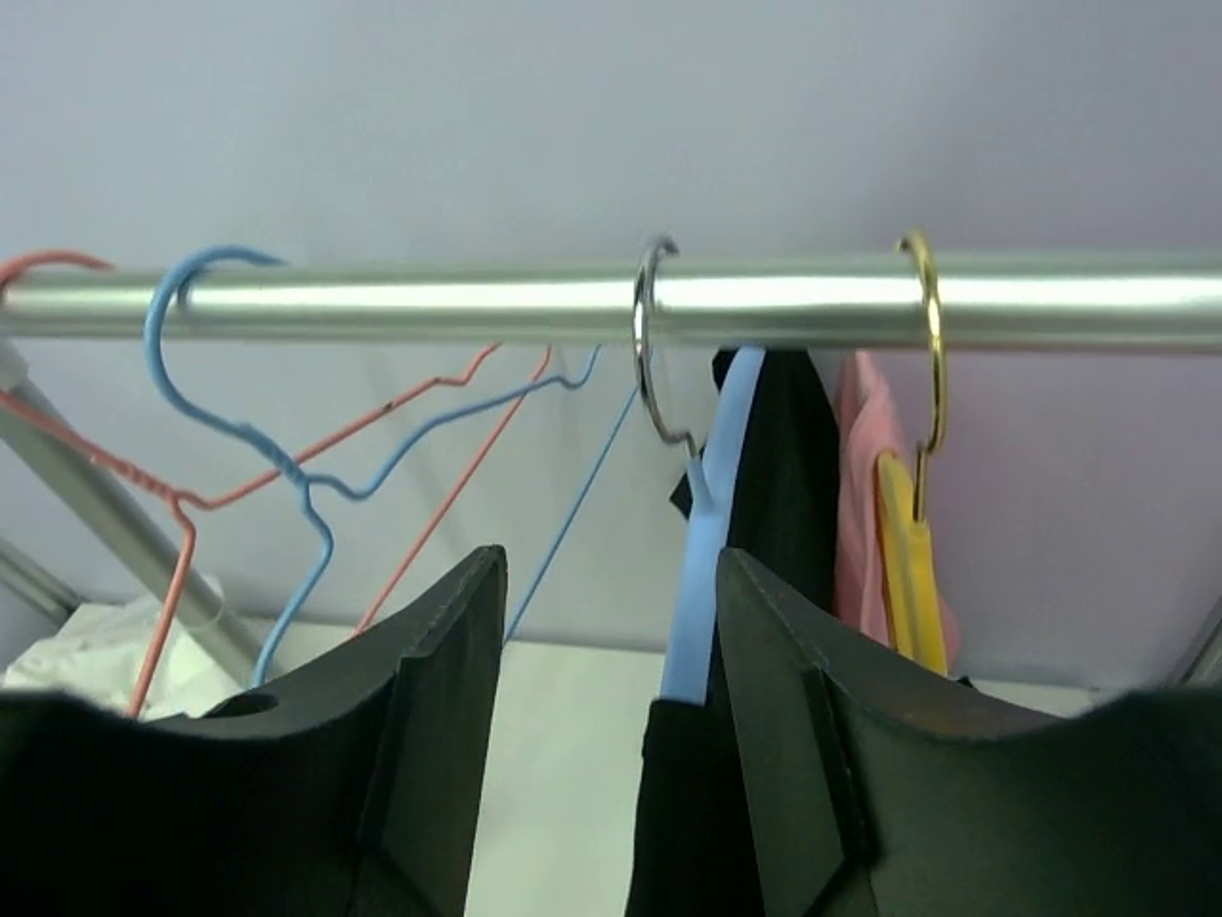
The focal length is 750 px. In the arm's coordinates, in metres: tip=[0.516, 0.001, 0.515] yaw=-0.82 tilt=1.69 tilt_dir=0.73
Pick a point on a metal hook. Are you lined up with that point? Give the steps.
Metal hook: pixel (642, 348)
Spot straight below the gripper: (650, 687)
Offset right in the picture: about 0.011 m
Offset up in the picture: about 0.041 m
Picture right, in the arm's axes = (cos(yaw), sin(yaw)) = (cos(-0.82), sin(-0.82)) = (0.682, -0.731)
Picture up, in the arm's axes = (-sin(yaw), cos(yaw)) = (0.731, 0.682)
Move = offset right * picture right + offset up * picture up = 0.011 * (0.682, -0.731) + 0.041 * (0.731, 0.682) = (0.037, 0.020) m
Target = tip + move = (0.516, 0.001) + (0.037, 0.020) = (0.553, 0.021) m
Length of the move = sqrt(0.037^2 + 0.020^2) = 0.042 m
Lined up (within 0.02 m)? 0.042 >= 0.02, so no
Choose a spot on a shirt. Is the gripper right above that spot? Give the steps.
Shirt: pixel (774, 449)
Spot straight below the gripper: (650, 687)
Offset right in the picture: about 0.047 m
Offset up in the picture: about 0.134 m
Picture right, in the arm's axes = (cos(yaw), sin(yaw)) = (cos(-0.82), sin(-0.82)) = (0.682, -0.731)
Picture up, in the arm's axes = (-sin(yaw), cos(yaw)) = (0.731, 0.682)
Move = offset right * picture right + offset up * picture up = 0.047 * (0.682, -0.731) + 0.134 * (0.731, 0.682) = (0.130, 0.057) m
Target = tip + move = (0.516, 0.001) + (0.130, 0.057) = (0.646, 0.058) m
Length of the move = sqrt(0.130^2 + 0.057^2) = 0.142 m
Lined up (within 0.02 m)? 0.142 >= 0.02, so no
